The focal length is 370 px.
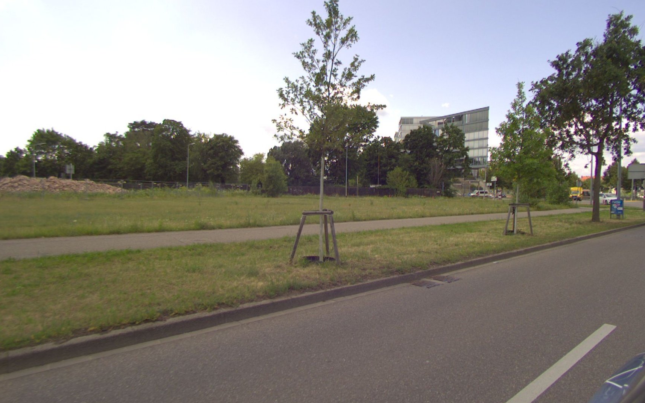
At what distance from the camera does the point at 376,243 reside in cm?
1050

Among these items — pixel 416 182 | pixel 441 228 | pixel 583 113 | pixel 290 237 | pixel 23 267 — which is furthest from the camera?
pixel 416 182

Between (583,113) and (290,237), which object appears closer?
(290,237)

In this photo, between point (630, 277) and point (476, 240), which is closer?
point (630, 277)

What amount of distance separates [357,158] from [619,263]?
6993cm

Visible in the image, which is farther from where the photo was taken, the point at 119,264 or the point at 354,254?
the point at 354,254

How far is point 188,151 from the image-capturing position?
75.5 meters

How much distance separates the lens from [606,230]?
15568 mm

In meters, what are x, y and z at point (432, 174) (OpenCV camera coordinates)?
(22.73, -5.28, 77.14)

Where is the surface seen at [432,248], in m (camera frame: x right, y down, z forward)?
(2.75, 1.14, 9.39)

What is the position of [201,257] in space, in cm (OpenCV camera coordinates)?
(-261, 117, 804)

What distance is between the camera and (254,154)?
76.1 m

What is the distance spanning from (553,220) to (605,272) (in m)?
15.2

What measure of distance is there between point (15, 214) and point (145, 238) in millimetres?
11907

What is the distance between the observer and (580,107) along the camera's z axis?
1895 centimetres

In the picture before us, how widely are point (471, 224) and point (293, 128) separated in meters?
12.7

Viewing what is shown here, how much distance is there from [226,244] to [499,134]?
10.2 metres

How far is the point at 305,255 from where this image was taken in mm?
8577

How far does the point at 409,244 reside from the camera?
10.6 metres

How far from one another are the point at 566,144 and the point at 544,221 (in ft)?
17.4

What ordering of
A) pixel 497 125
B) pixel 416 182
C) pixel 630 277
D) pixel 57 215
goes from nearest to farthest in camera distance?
pixel 630 277
pixel 497 125
pixel 57 215
pixel 416 182

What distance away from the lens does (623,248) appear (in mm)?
11209

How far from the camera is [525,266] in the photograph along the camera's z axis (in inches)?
322
